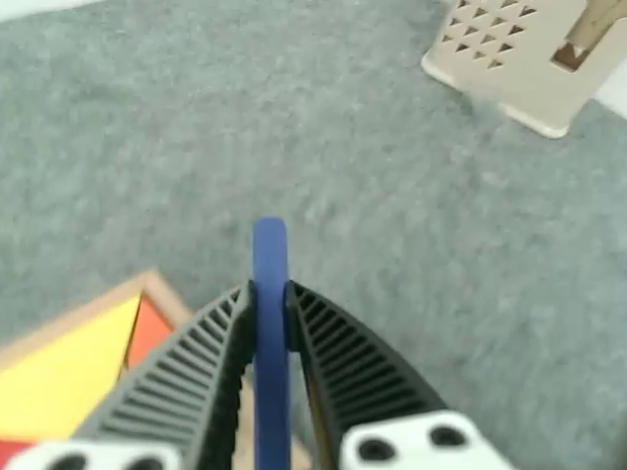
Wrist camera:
Between the grey carpet-like tabletop at (422, 216) and the pale perforated stand at (518, 49), the one that comes first in depth is the grey carpet-like tabletop.
In this photo, of the spot at pixel (390, 344) and the spot at pixel (174, 133), the more distant one is the spot at pixel (174, 133).
The segment joining the grey carpet-like tabletop at (422, 216) and the pale perforated stand at (518, 49) has a length of 172mm.
In this image, the depth of the square wooden tray at (156, 288) is roughly 227mm.
The distance from the camera to the spot at pixel (108, 64) minus the distance to the spot at pixel (525, 374) comes out to 76mm.
